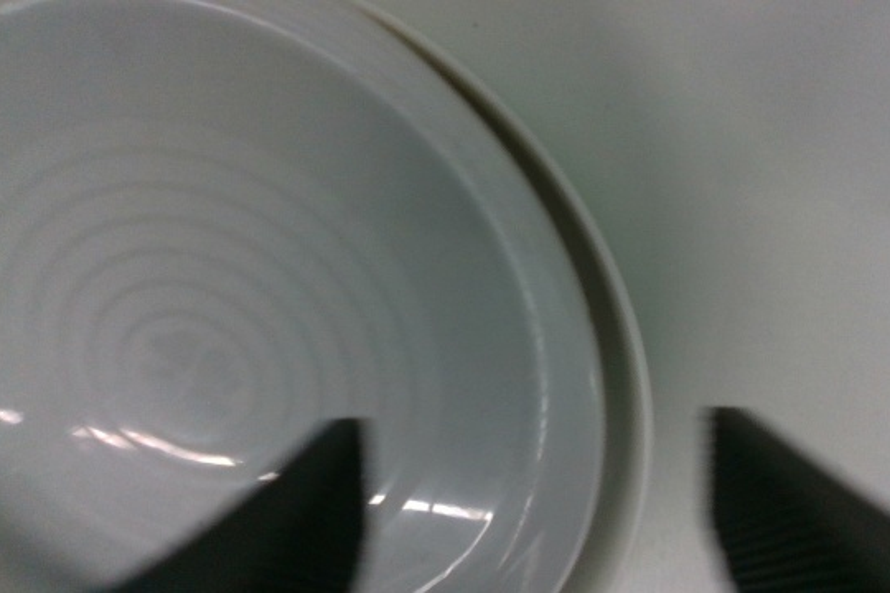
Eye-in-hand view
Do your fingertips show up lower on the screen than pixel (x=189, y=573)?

no

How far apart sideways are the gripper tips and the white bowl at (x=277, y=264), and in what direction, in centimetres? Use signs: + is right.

-6.0

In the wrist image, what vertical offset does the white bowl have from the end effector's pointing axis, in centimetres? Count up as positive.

+1.9

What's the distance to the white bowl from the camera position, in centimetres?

17.3

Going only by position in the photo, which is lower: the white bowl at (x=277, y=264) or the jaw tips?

the jaw tips

